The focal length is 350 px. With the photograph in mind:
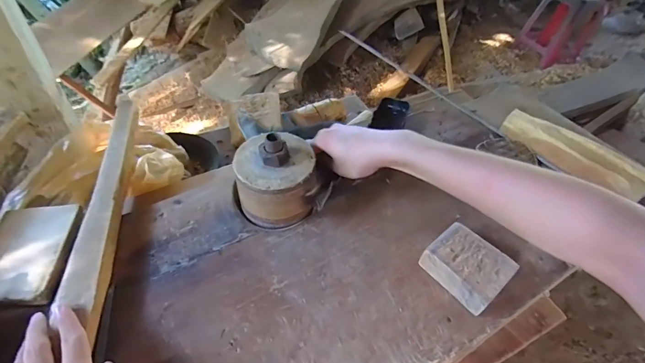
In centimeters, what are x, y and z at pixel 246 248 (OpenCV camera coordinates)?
(-9.2, 8.1, 42.3)

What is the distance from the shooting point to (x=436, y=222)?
47.0cm

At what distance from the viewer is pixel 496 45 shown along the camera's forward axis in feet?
8.09

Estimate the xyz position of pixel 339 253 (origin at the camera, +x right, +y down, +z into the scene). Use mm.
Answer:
(20, 89, 426)

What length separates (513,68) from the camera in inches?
88.32

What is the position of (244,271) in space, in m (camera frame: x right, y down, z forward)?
(-0.091, 0.105, 0.402)

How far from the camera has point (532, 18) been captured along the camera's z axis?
237.8 cm

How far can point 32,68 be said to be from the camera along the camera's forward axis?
0.51m

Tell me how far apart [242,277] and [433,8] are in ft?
7.75

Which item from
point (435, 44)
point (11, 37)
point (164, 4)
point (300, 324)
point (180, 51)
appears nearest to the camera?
point (300, 324)

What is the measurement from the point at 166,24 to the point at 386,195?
2180 millimetres

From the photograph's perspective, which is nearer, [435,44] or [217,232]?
[217,232]

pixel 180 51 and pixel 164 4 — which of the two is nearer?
pixel 164 4

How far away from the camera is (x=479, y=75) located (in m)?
2.07

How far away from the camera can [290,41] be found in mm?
1697

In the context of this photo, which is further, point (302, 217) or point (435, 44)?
point (435, 44)

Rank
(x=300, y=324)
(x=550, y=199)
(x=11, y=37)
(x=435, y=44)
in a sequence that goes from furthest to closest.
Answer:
(x=435, y=44) > (x=11, y=37) > (x=300, y=324) > (x=550, y=199)

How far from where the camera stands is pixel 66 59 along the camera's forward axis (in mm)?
1754

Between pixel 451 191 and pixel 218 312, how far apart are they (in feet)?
0.94

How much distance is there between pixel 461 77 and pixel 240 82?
1.33 m

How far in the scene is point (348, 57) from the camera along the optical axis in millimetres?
2090

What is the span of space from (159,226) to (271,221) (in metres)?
0.14

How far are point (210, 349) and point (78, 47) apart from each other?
2.02m
